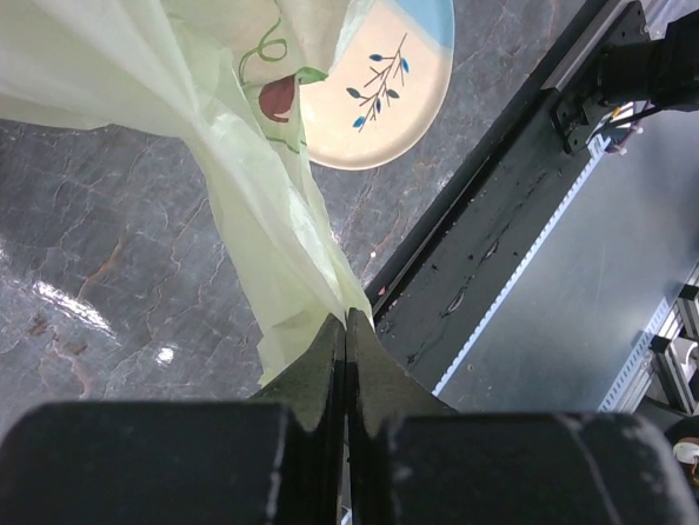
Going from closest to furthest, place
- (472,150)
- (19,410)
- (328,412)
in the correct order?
(328,412)
(19,410)
(472,150)

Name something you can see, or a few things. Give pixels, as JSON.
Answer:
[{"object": "bag", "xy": [268, 238]}]

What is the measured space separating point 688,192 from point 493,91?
49.5 cm

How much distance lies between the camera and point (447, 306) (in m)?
0.480

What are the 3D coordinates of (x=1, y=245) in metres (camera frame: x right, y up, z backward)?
(-0.203, 0.010, -0.267)

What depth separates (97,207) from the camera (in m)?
0.289

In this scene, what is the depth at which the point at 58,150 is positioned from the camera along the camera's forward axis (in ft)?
0.892

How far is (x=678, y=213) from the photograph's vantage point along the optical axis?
0.733m

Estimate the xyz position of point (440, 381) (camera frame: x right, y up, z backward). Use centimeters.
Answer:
(9.9, -12.9, -49.8)

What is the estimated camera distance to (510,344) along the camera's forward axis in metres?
0.552

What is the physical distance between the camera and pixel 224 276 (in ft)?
1.129

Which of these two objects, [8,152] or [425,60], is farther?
[425,60]

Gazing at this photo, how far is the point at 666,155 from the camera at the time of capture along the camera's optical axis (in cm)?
67.4

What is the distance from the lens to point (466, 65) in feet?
1.417

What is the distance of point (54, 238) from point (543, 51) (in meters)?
0.487

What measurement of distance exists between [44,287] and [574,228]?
0.563 metres

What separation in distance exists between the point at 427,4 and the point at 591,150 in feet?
1.007

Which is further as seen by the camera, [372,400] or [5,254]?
[5,254]
